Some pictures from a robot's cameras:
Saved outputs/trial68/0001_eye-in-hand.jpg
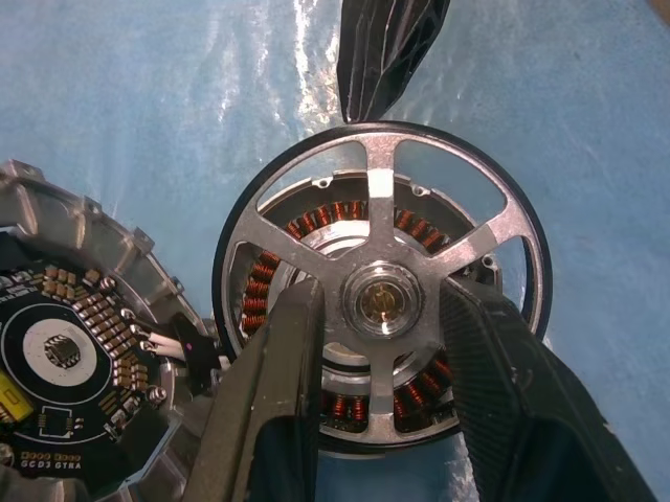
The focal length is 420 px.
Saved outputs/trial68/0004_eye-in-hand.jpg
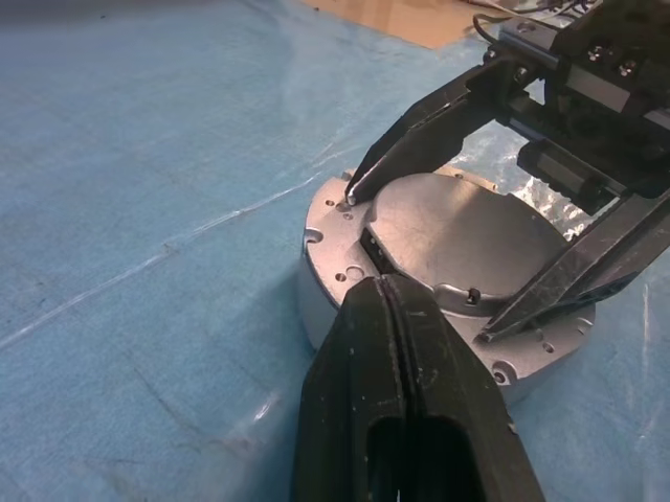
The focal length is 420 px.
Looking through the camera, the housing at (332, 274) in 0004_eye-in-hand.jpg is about 11.8 cm away.
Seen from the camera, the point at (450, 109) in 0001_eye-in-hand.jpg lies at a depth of 20.6 cm.
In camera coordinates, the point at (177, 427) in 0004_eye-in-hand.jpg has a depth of 11.5 cm.
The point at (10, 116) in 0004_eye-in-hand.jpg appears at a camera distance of 22.5 cm.
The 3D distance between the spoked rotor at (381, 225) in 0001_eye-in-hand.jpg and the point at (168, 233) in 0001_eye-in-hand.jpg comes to 12.9 cm.
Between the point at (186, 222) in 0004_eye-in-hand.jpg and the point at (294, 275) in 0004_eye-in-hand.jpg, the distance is 5.5 cm.
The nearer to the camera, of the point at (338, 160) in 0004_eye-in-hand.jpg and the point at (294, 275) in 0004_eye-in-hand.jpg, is the point at (294, 275) in 0004_eye-in-hand.jpg.
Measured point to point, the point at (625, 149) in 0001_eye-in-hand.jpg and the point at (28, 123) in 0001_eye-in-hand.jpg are 32.3 cm apart.
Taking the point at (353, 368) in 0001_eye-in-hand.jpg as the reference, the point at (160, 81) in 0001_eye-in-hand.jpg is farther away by 12.6 cm.
